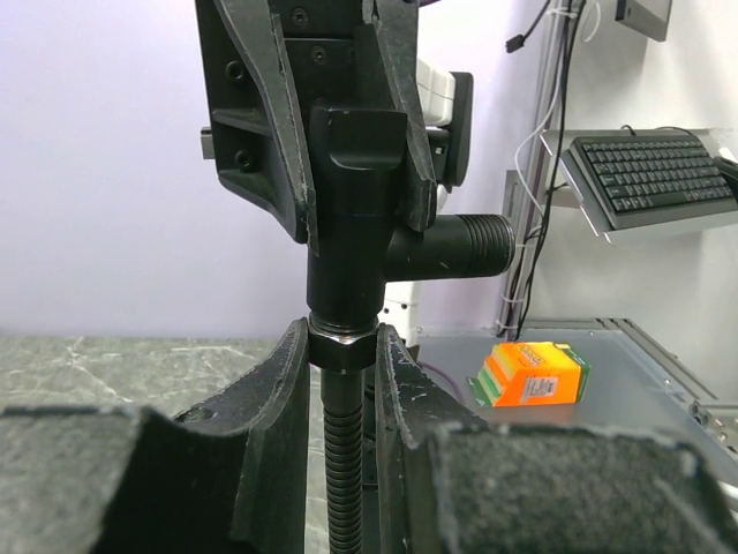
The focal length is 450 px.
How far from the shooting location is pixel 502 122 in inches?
29.98

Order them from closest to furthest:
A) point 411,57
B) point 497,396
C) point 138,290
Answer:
point 411,57
point 497,396
point 138,290

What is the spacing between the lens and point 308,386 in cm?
9.2

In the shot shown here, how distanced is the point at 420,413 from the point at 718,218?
32.44 inches

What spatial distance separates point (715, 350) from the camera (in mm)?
1015

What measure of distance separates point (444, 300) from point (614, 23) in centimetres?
56.0

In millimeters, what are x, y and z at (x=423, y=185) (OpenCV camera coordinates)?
(14, -24, 115)

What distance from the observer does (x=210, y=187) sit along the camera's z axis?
763 mm

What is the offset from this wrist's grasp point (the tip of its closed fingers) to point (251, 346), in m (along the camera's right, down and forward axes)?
(-0.201, 0.102, 0.658)

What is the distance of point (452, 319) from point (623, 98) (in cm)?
50.8

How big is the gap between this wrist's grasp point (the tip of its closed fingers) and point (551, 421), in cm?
59.1

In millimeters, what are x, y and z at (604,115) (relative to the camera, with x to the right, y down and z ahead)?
(435, -300, 819)

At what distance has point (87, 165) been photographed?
742 millimetres

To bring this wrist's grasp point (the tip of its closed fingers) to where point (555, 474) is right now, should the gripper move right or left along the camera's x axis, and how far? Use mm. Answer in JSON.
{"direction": "right", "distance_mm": 19}

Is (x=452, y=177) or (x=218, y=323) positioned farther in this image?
(x=218, y=323)

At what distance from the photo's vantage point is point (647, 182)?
2.150 ft

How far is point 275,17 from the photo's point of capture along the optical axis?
0.426 feet

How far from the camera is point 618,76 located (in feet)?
2.60

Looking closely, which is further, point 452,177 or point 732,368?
point 732,368

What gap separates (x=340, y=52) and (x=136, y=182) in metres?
0.70

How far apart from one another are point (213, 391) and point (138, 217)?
0.34m

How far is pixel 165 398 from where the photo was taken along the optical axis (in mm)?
664

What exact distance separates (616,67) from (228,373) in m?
0.85

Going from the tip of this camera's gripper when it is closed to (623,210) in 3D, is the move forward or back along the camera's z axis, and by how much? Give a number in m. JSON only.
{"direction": "forward", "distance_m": 0.457}

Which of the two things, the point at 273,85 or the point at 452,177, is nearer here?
the point at 273,85

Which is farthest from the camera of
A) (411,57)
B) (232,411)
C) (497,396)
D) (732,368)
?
(732,368)

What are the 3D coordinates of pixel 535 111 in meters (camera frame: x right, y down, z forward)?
(0.273, -0.273, 0.728)
